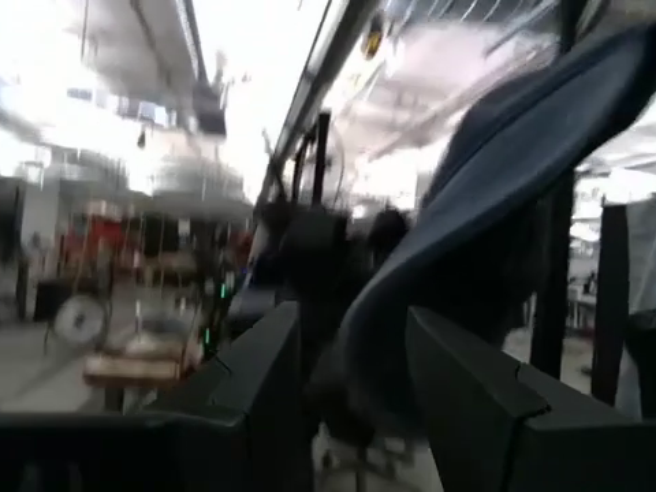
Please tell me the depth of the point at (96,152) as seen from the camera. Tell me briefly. About 490.8 cm from the camera.
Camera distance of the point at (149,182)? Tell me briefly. Around 501.1 cm.
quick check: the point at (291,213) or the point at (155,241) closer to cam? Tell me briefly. It looks like the point at (291,213) is nearer.
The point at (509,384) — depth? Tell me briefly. It's roughly 6.7 cm from the lens.
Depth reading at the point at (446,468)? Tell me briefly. That's 8.3 cm.
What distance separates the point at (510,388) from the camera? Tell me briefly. Depth: 6.6 cm.
